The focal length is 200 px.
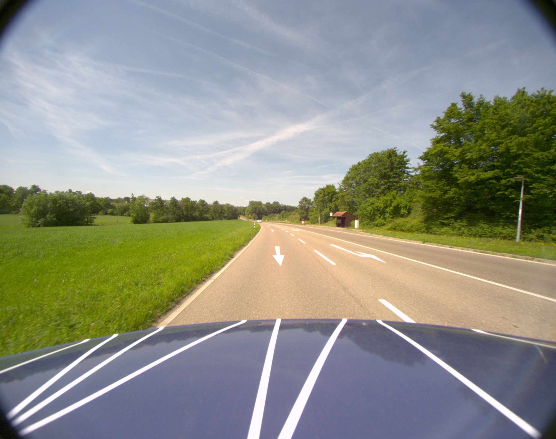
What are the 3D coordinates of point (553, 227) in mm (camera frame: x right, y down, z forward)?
(16665, 363, 11873)

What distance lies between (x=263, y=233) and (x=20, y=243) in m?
17.9

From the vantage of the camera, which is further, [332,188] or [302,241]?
[332,188]

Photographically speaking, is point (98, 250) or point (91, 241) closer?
point (98, 250)

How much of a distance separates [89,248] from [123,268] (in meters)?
5.85

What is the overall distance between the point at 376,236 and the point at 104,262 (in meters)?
19.3

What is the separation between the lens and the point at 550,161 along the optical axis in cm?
1280

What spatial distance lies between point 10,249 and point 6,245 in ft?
8.65

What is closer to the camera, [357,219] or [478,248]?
[478,248]

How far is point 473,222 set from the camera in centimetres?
1625

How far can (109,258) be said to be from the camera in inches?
301

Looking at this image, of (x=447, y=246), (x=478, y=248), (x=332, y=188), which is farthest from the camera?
(x=332, y=188)

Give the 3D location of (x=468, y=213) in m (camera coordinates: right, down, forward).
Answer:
(17.06, -0.73, 17.59)

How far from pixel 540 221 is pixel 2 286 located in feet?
83.3

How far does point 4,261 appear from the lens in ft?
24.2

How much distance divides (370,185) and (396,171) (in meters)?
4.28

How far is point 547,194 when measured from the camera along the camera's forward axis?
37.4 ft

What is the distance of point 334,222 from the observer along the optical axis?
148ft

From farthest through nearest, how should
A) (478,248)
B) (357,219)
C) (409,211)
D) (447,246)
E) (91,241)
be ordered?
(357,219) → (409,211) → (91,241) → (447,246) → (478,248)

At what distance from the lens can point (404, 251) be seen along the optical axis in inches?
381

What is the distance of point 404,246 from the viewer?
11532 millimetres

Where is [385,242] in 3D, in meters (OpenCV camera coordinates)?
(7.42, 1.44, 13.66)

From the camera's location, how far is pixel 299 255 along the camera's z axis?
29.4 feet
